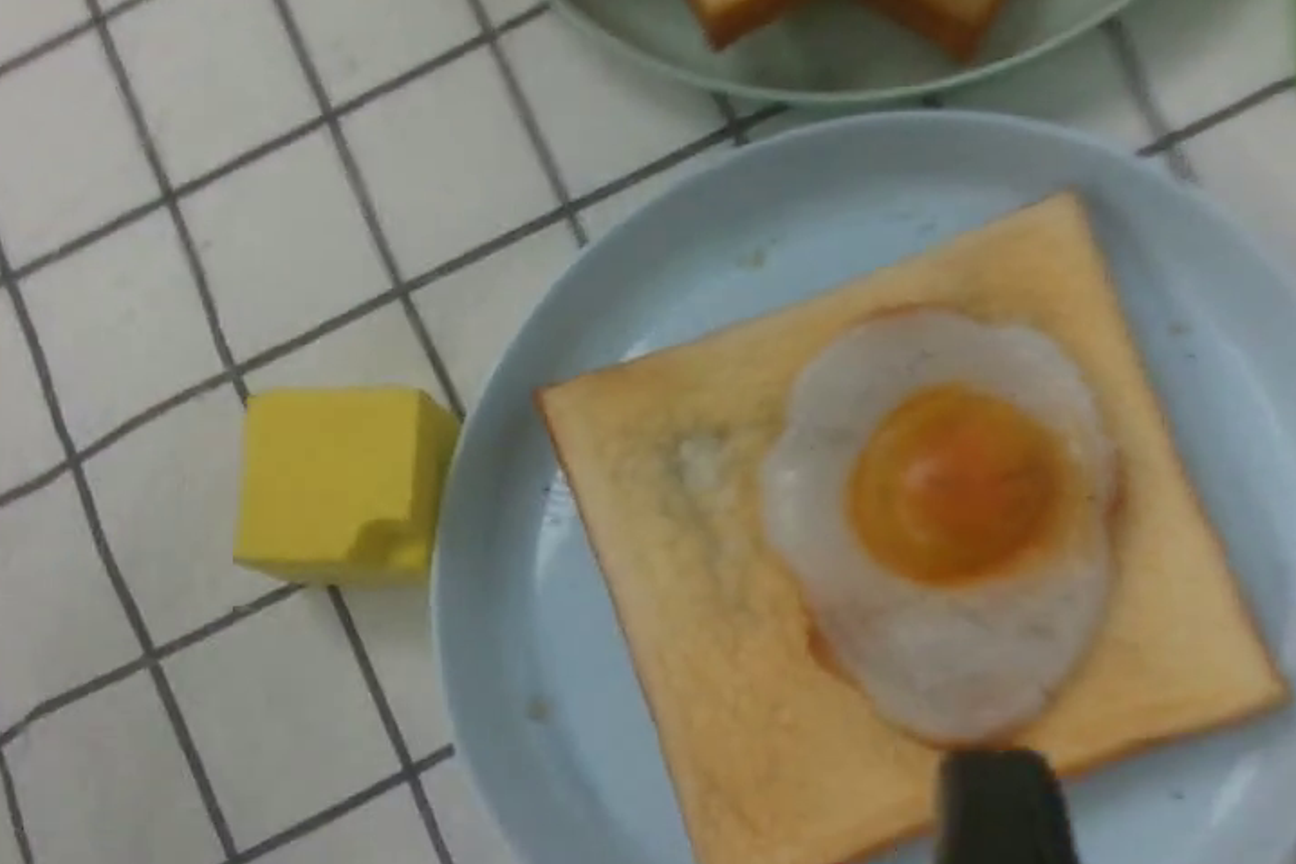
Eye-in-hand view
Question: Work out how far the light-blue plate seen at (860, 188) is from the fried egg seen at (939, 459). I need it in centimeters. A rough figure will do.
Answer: approx. 7 centimeters

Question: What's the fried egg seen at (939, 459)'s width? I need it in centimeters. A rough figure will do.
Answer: approx. 7 centimeters

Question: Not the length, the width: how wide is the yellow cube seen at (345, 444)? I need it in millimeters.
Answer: approx. 38 millimeters

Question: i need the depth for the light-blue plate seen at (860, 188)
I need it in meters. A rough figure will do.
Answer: approx. 0.35 meters

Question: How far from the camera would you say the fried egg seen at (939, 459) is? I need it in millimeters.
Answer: approx. 314 millimeters

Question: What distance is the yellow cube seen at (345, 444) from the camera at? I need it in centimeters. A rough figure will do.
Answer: approx. 32 centimeters

